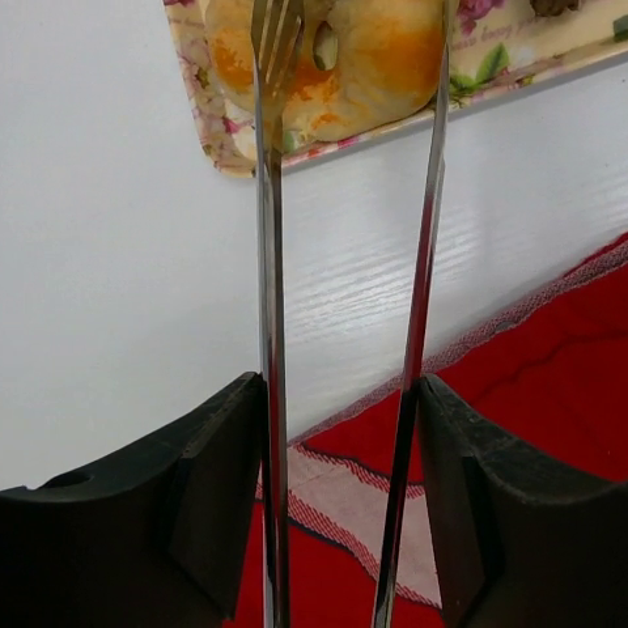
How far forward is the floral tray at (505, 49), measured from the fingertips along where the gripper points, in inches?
approximately 5.4 in
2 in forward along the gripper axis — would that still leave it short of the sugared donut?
yes
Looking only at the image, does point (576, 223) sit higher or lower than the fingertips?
higher
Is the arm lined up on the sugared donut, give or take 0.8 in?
no
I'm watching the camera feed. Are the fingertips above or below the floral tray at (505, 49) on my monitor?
below
